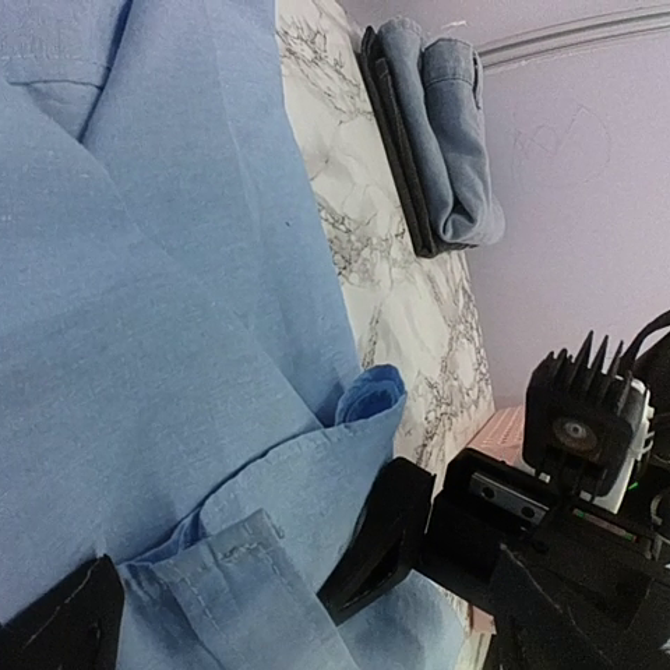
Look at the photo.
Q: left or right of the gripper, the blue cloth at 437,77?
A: right
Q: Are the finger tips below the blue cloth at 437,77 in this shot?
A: yes
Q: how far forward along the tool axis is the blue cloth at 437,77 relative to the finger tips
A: 35.5 centimeters
